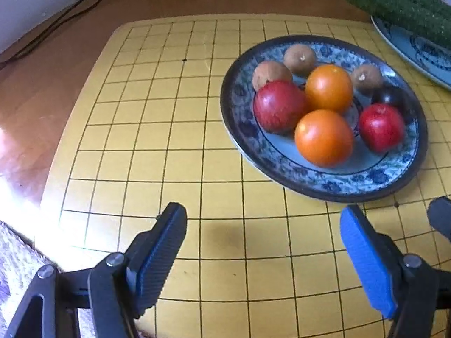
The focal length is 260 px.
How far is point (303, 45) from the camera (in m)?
0.18
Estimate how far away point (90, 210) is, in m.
0.13
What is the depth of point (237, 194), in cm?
14.3
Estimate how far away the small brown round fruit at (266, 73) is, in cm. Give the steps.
Real size ≈ 2.4 cm
Edge pixels: (252, 78), (287, 68)
Apparent size = sqrt((287 - 252)^2 + (78 - 68)^2) = 36 px
Distance = focal length * real size / apparent size = 260 * 2.4 / 36 = 17.3 cm
